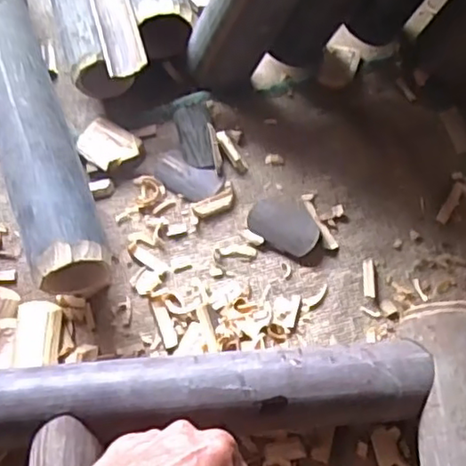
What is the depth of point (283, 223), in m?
0.560
